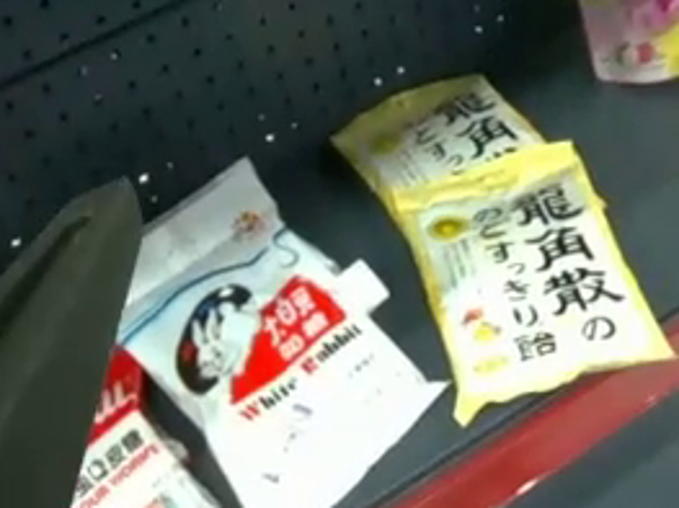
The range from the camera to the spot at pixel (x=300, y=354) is 51.8 centimeters.
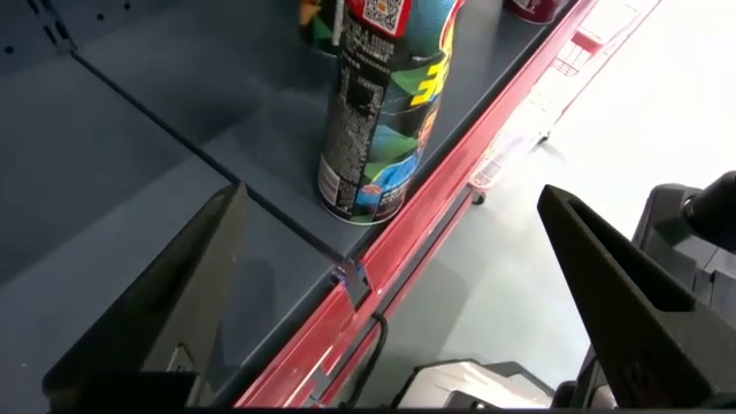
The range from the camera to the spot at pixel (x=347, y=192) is 23.7 centimeters.
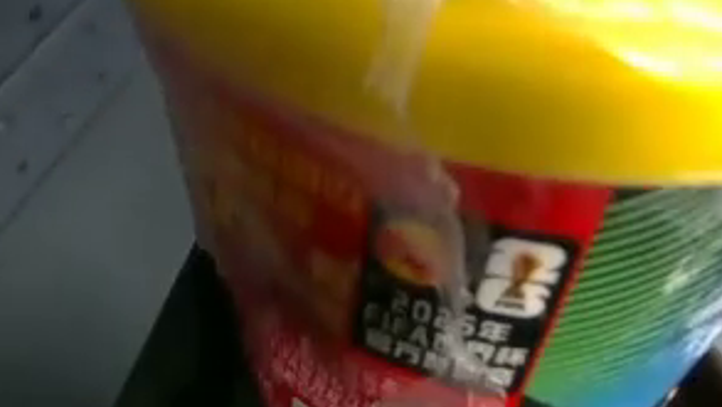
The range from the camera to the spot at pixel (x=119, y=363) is 26.1 centimeters.
